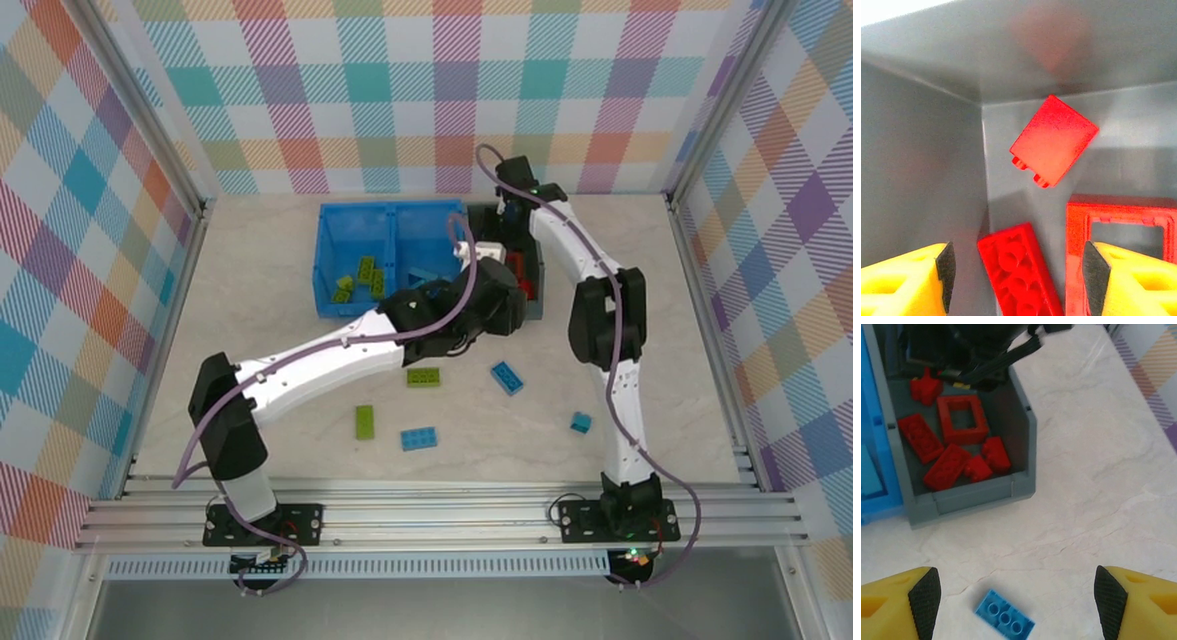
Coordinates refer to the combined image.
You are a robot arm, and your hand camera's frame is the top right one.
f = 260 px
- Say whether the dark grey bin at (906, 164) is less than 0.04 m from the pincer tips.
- No
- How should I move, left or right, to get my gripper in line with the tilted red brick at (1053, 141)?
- My answer: right.
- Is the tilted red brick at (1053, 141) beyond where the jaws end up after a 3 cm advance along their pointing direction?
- Yes
